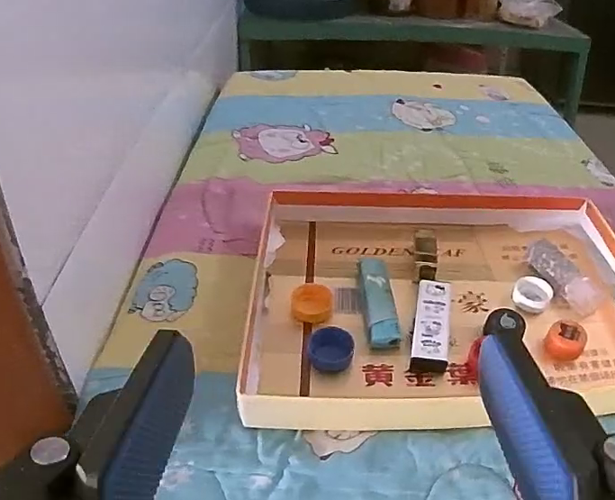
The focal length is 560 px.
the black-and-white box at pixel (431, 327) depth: 369 mm
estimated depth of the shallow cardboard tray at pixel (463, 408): 302 mm
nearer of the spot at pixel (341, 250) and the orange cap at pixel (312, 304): The orange cap at pixel (312, 304)
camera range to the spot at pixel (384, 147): 629 mm
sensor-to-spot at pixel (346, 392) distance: 344 mm
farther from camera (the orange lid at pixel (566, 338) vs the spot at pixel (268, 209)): The spot at pixel (268, 209)
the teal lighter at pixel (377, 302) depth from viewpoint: 387 mm
